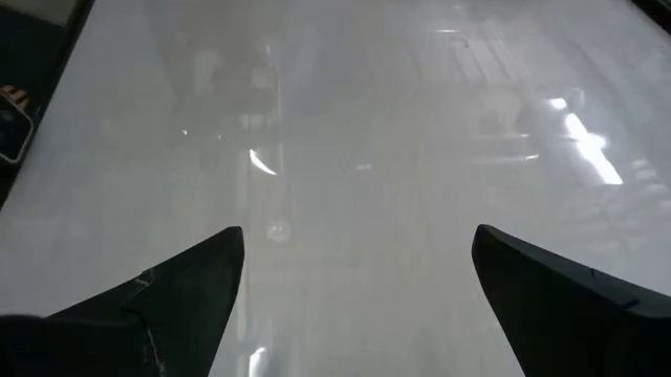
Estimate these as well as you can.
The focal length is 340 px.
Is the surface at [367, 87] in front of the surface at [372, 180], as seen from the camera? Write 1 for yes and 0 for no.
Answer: 0
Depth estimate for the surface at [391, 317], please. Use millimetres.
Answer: 217
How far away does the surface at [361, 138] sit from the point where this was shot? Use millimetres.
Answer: 299
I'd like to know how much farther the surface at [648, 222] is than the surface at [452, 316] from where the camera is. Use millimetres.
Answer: 56
